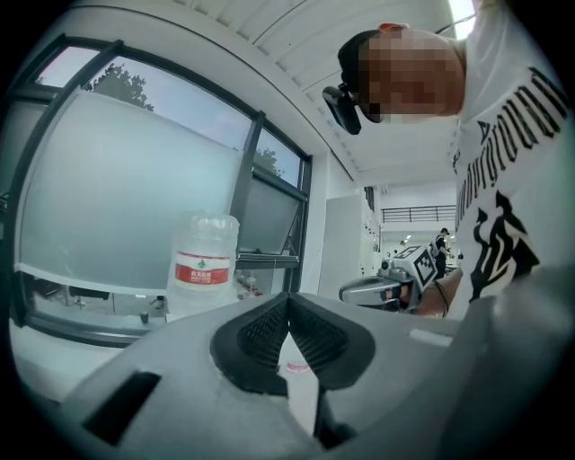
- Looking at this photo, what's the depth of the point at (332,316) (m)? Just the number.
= 0.07
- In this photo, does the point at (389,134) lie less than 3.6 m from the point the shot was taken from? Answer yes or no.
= Yes
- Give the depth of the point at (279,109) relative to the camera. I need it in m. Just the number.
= 1.18
